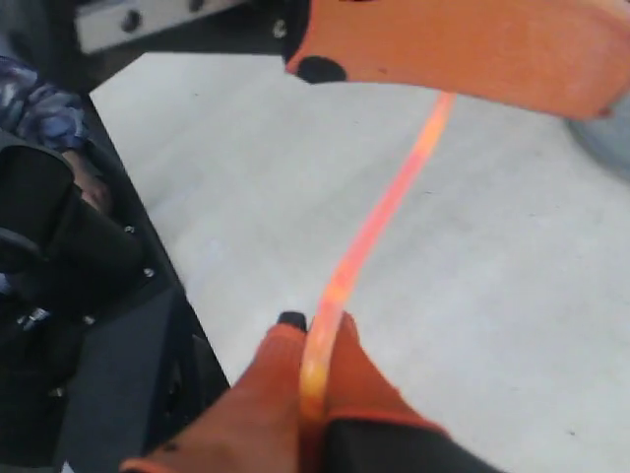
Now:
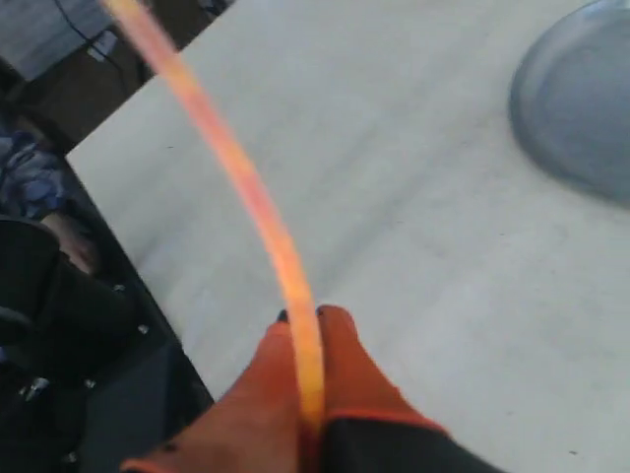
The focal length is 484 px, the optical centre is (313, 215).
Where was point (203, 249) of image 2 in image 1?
[216, 201]
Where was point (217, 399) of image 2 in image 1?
[215, 350]
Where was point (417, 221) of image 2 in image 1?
[442, 193]
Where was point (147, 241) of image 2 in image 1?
[160, 188]
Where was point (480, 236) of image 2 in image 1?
[508, 215]
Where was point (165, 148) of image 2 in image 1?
[188, 96]
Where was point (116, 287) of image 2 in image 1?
[127, 228]
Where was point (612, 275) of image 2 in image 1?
out of view
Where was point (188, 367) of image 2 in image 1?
[190, 315]
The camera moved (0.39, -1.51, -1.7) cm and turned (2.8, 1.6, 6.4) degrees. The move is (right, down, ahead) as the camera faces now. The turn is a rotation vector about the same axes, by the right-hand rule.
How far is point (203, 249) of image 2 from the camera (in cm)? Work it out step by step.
Match in image 1: (216, 201)
Lens distortion: small
Without the rotation = (216, 201) rotated by (-2.8, -1.6, -6.4) degrees = (202, 236)
Shift in y = 236 - 249 = -13 px
Pixels from centre = 236 - 215 = 21 px
Depth = (focal length * move down - pixels from centre * move ahead) / shift = (484 * (-1.51) - 21 * (-1.7)) / (-13) = (-730.84 - (-35.7)) / (-13) = -695.14 / (-13) = 53.5 cm
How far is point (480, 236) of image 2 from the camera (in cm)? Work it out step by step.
Match in image 1: (508, 215)
Lens distortion: small
Without the rotation = (508, 215) rotated by (-2.8, -1.6, -6.4) degrees = (493, 218)
Shift in y = 218 - 236 = -18 px
Pixels from centre = 218 - 215 = 3 px
Depth = (focal length * move down - pixels from centre * move ahead) / shift = (484 * (-1.51) - 3 * (-1.7)) / (-18) = (-730.84 - (-5.1)) / (-18) = -725.74 / (-18) = 40.3 cm
